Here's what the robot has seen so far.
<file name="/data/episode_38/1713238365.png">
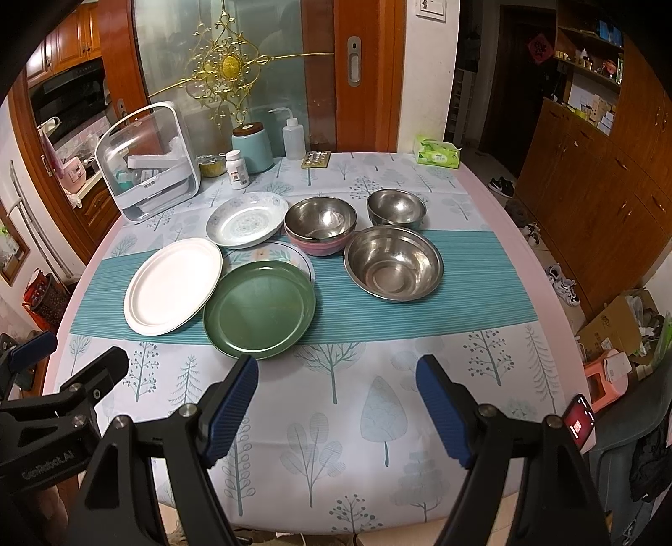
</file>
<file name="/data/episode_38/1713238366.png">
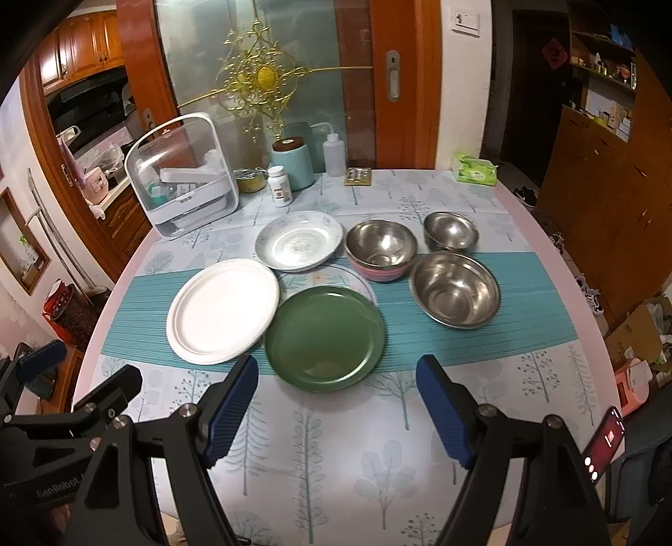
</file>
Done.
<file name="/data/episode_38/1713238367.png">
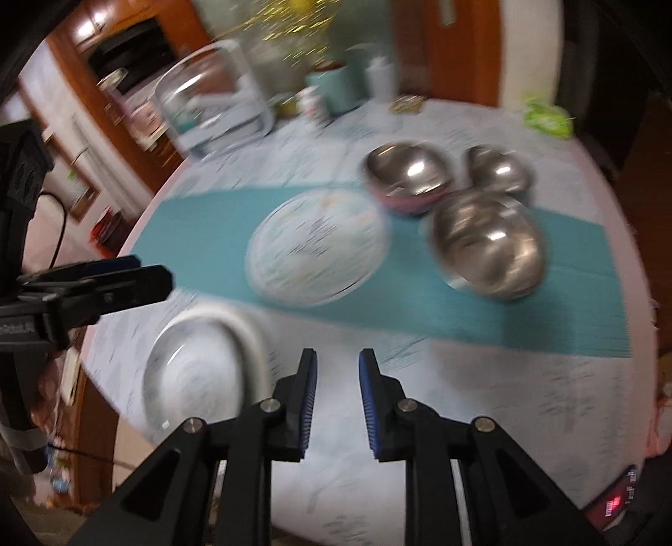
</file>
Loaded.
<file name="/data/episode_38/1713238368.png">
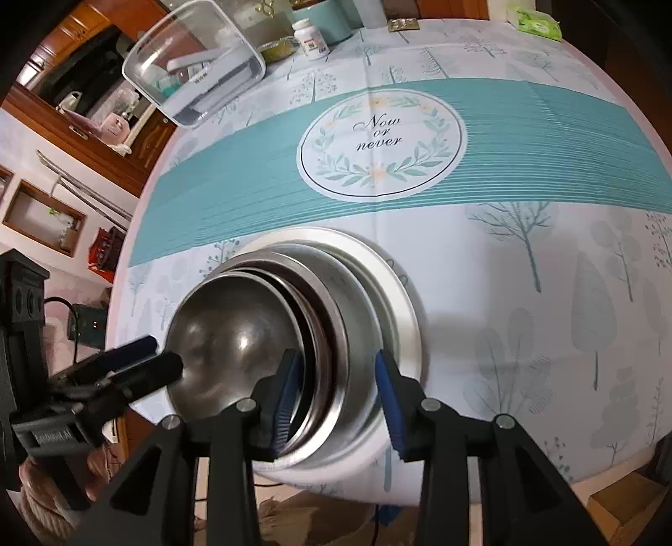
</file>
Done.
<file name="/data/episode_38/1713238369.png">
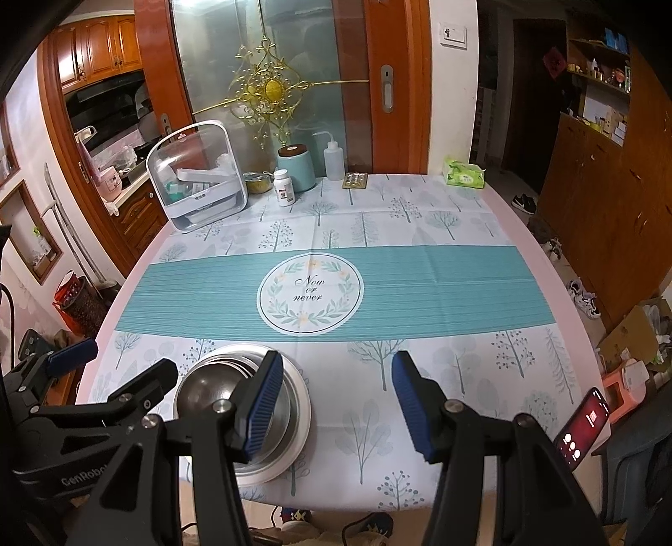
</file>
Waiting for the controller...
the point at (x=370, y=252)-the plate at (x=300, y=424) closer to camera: plate at (x=300, y=424)
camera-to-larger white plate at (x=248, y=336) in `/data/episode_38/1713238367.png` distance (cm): 28.7
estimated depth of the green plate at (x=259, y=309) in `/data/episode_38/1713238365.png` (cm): 37.9
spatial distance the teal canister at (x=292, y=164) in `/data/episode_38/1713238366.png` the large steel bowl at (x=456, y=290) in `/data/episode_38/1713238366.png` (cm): 49.3
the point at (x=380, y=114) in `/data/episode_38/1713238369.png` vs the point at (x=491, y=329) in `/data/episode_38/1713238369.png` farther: point at (x=380, y=114) in `/data/episode_38/1713238369.png`
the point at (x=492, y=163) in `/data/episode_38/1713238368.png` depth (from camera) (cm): 19.7
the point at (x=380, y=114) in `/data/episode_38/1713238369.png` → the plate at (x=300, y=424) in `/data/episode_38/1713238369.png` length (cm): 83.0
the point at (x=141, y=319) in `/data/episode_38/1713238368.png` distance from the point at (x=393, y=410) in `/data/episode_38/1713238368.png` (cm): 40.9
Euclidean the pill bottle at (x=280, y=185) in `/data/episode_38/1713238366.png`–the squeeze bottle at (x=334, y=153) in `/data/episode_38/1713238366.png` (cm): 19.8
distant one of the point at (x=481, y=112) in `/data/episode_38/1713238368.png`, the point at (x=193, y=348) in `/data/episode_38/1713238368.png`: point at (x=481, y=112) in `/data/episode_38/1713238368.png`
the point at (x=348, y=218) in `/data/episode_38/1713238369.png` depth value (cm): 62.8
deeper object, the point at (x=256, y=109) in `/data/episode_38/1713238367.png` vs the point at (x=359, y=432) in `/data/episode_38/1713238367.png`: point at (x=256, y=109) in `/data/episode_38/1713238367.png`
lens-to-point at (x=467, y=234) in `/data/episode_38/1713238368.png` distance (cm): 19.1
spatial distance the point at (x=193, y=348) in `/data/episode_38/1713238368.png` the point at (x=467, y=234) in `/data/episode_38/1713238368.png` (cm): 22.6
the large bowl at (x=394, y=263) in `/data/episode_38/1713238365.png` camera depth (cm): 42.6
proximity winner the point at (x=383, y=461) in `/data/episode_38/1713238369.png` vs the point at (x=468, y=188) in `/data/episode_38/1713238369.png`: point at (x=383, y=461) in `/data/episode_38/1713238369.png`
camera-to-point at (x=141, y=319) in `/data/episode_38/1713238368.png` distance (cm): 32.2
